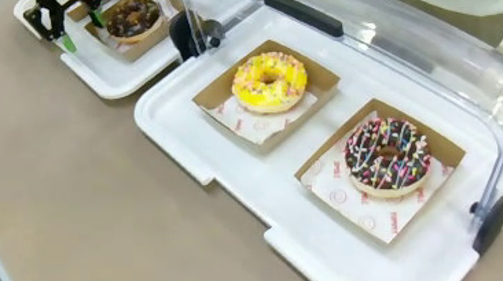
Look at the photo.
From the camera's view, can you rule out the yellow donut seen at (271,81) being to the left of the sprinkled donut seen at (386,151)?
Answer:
No.
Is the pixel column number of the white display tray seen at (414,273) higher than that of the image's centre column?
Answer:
Yes.
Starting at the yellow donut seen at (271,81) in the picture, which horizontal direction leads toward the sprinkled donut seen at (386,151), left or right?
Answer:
Right.
